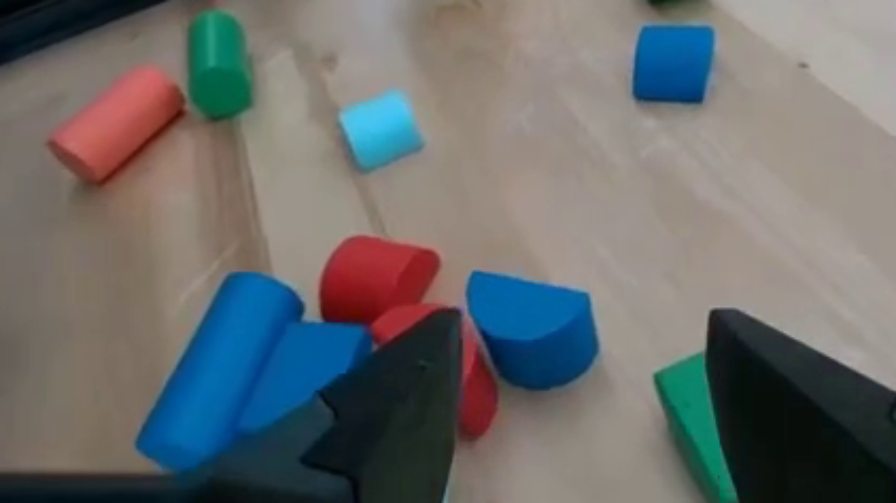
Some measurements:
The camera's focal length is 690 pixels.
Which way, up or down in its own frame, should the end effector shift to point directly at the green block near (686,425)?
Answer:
It's down.
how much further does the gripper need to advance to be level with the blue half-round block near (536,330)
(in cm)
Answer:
Looks like 7.7 cm.
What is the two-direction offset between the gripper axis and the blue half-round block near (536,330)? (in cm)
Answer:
You'd move 0.5 cm left and 4.4 cm down.
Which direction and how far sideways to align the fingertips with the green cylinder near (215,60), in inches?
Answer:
From here, 6.3 in left.
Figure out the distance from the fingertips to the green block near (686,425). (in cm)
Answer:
I'd put it at 8.4 cm.
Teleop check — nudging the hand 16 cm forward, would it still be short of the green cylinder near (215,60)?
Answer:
Yep
